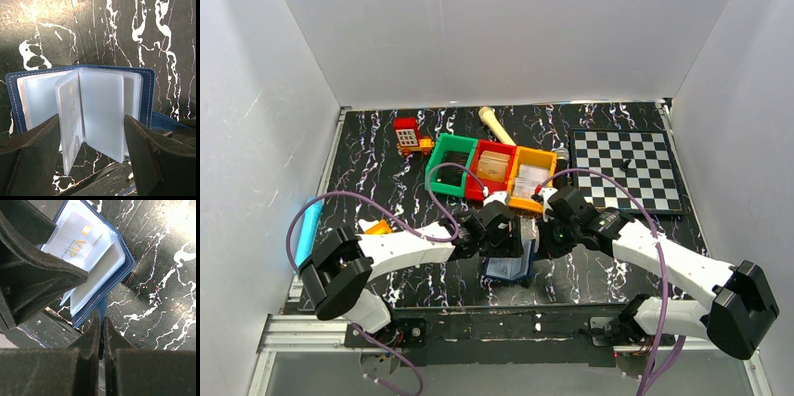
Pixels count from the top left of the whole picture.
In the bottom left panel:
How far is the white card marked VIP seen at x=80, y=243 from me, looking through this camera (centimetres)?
19.6 cm

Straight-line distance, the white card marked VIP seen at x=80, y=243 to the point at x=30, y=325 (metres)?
0.204 m

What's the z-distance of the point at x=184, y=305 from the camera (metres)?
0.199 m

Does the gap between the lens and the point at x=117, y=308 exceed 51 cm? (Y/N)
N

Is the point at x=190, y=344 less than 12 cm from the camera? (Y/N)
N

